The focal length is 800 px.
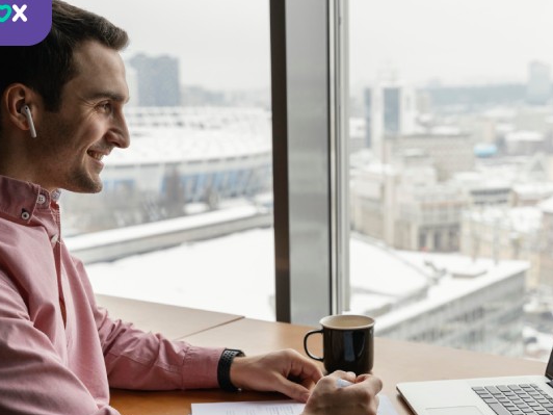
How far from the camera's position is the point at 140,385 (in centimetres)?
148

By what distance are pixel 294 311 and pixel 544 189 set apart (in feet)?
2.66

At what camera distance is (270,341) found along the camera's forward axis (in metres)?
1.75

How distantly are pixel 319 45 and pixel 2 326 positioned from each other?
1482 millimetres

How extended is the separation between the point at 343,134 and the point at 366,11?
1.22ft

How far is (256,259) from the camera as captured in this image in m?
2.95

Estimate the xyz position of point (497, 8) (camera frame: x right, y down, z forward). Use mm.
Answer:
(640, -575, 2324)

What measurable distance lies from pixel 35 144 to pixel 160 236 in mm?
2041

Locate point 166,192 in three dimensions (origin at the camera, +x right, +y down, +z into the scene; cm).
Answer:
(-44, -6, 321)

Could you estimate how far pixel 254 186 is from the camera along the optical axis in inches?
114

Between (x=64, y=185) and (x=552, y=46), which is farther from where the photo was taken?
(x=552, y=46)

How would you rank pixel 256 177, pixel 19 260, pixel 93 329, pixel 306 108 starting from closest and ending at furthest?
pixel 19 260, pixel 93 329, pixel 306 108, pixel 256 177

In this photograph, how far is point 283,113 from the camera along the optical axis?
2.18 m

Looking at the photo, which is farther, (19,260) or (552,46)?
(552,46)

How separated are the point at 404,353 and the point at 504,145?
99 cm

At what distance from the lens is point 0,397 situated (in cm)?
98

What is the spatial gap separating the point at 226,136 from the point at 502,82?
1.04 meters

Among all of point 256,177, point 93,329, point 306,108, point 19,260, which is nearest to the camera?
point 19,260

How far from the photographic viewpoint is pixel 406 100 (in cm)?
249

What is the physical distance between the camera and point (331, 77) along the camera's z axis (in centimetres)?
232

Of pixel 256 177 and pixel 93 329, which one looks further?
pixel 256 177

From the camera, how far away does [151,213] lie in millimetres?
3277

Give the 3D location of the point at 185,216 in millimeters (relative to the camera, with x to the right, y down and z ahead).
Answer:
(-360, 37, 3194)
